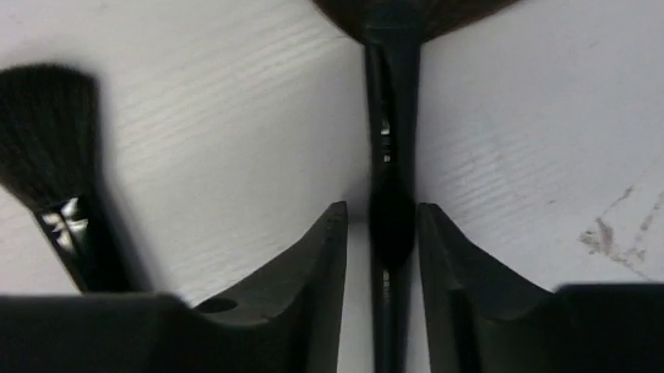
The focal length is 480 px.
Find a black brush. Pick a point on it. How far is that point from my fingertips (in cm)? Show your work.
Where the fingertips would meet: pixel (380, 213), depth ≈ 14.9 cm
Black brush: pixel (44, 120), depth ≈ 13.5 cm
Ahead = object depth - fingertip depth = 13.5 - 14.9 = -1.4 cm
Right of the fingertips ≈ -9.5 cm
Down from the fingertips ≈ -2.8 cm
Total distance = √(ahead² + right² + down²) = √((-1.4)² + (-9.5)² + (-2.8)²) = 10.0 cm
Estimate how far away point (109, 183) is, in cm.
14.6
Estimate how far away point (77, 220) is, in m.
0.141
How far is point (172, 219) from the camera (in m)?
0.150
